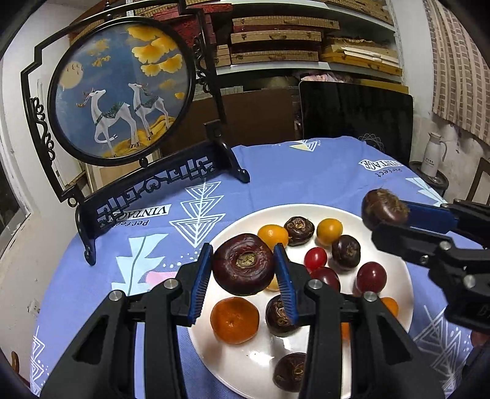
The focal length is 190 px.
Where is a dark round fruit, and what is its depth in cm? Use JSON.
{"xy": [242, 261], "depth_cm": 11.1}
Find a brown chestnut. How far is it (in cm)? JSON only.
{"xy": [300, 229], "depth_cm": 24.1}
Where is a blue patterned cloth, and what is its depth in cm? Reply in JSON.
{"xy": [164, 233], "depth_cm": 31.0}
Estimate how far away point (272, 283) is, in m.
0.185
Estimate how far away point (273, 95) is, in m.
0.949
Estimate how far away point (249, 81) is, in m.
0.972
